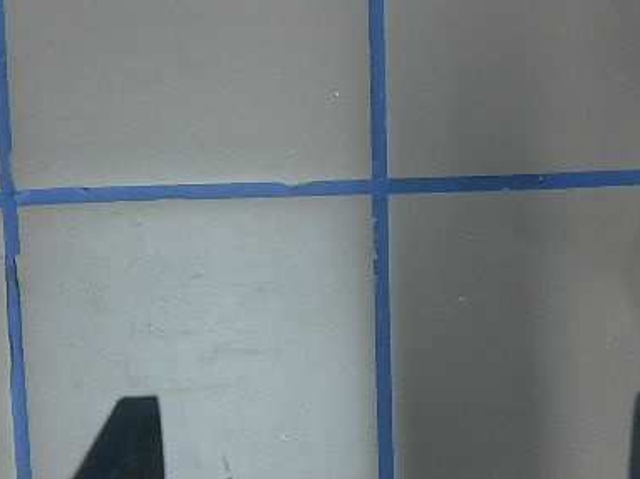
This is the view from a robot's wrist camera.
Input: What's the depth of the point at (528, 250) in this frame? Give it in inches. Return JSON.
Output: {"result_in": 19.2}
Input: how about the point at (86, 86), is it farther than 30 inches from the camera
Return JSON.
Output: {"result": false}
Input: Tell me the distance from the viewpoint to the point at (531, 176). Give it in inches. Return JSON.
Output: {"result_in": 19.1}
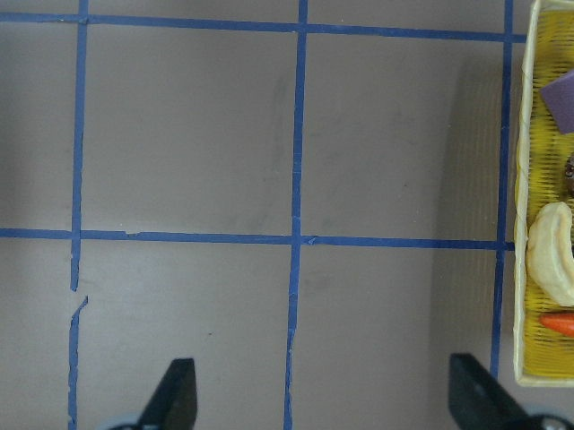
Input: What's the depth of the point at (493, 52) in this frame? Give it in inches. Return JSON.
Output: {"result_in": 18.6}
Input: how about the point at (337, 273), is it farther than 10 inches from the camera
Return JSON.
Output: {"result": true}
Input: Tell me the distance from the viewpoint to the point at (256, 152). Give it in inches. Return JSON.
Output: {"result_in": 18.3}
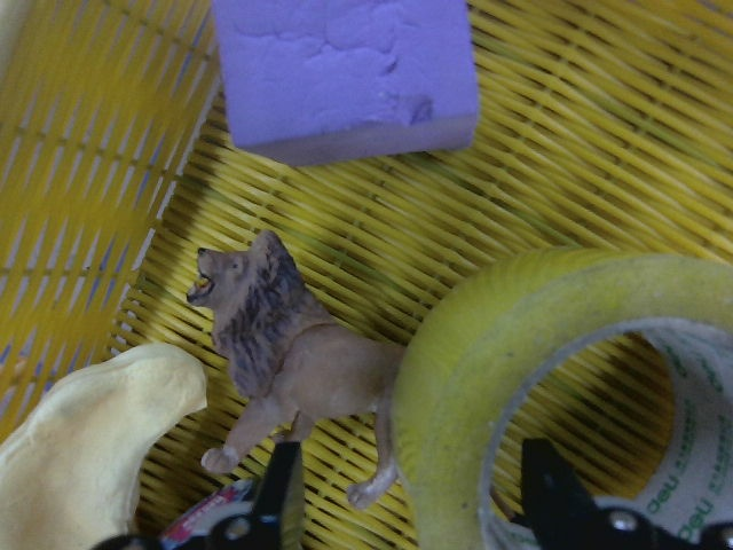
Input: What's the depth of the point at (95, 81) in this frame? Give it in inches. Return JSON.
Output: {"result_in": 6.4}
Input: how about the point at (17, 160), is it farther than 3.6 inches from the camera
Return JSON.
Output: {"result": true}
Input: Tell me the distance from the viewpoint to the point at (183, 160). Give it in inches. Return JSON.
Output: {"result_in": 7.8}
